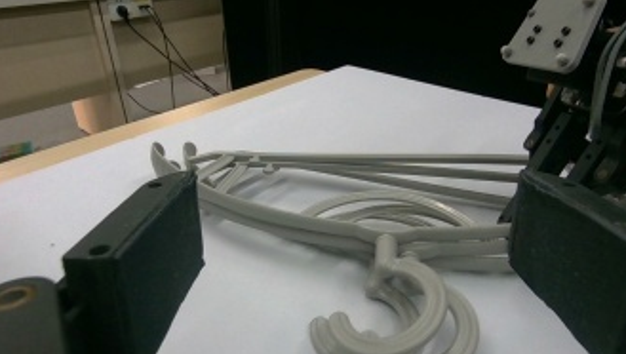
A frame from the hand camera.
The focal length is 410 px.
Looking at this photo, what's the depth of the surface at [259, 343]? 0.24 m
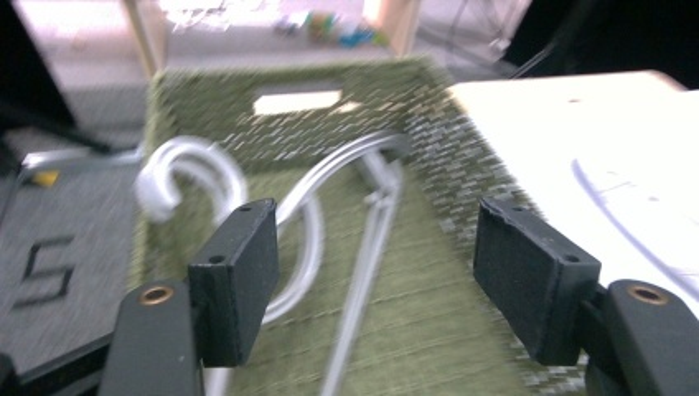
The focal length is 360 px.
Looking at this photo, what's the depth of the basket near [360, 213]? 0.37 m
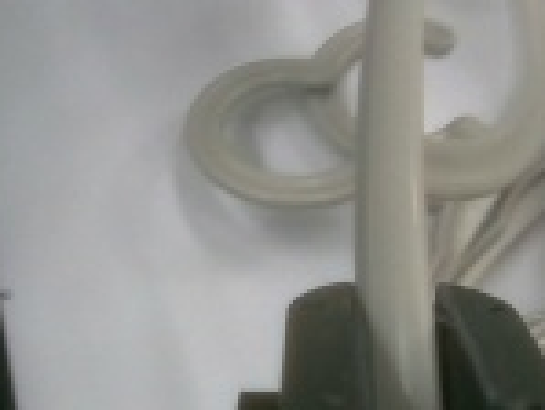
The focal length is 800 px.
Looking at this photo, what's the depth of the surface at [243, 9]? 0.29 m
